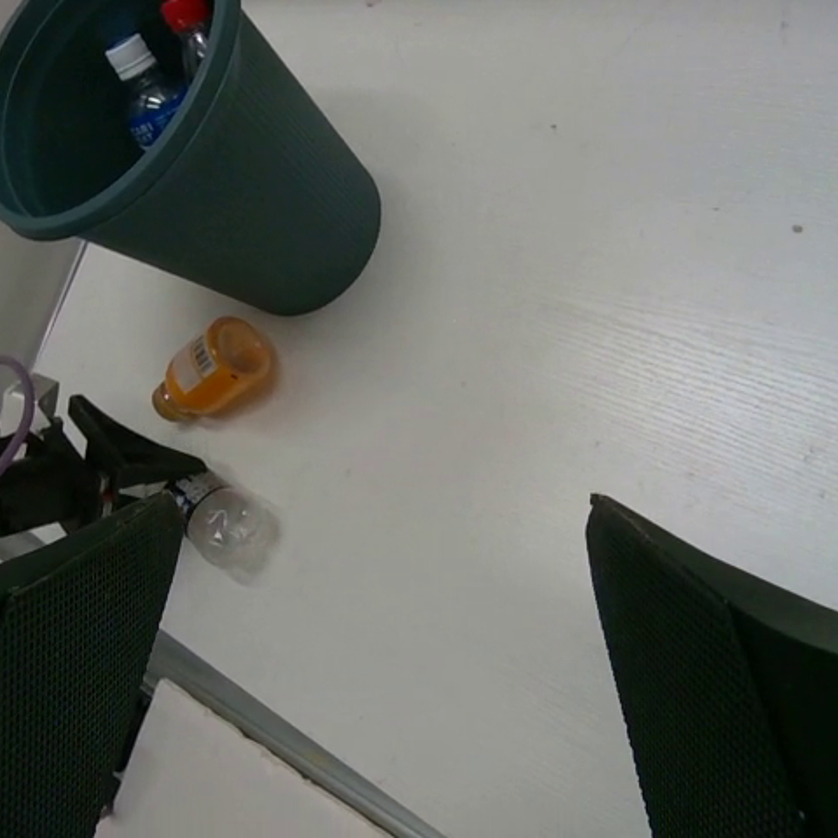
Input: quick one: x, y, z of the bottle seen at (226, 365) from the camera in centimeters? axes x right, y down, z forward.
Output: (-15.5, -5.3, 57.3)
